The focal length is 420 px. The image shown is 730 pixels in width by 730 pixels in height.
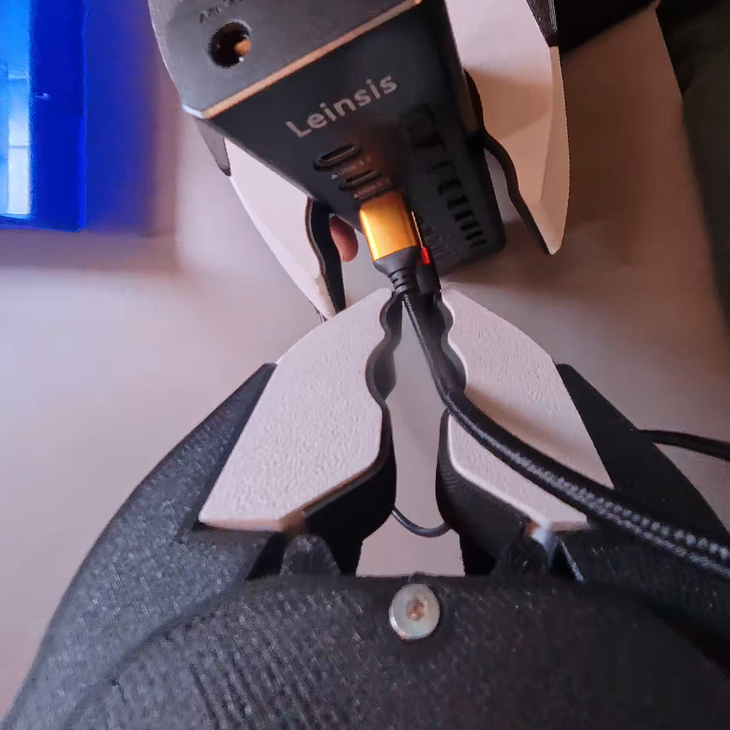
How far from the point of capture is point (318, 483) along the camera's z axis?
72 millimetres

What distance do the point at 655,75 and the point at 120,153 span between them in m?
0.31

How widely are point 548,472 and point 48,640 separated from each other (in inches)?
2.76

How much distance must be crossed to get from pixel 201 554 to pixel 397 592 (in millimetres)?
29

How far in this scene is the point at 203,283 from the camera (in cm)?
26.3

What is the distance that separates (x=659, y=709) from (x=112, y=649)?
0.06 metres

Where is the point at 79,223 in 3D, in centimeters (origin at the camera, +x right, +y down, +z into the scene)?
(-15.1, -7.9, 24.2)

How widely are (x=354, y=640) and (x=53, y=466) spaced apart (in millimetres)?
311

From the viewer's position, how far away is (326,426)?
0.08 m

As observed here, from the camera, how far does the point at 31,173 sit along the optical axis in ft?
0.71

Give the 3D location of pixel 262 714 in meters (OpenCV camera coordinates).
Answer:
(-0.010, 0.034, 0.048)

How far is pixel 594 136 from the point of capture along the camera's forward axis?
8.06 inches

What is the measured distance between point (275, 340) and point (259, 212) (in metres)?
0.13

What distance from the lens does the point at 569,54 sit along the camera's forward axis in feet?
0.66

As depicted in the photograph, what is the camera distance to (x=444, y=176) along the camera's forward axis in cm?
11.3

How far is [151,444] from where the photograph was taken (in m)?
0.28

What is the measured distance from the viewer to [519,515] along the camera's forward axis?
0.07 meters

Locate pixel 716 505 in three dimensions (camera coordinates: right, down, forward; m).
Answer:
(0.194, 0.076, 0.216)
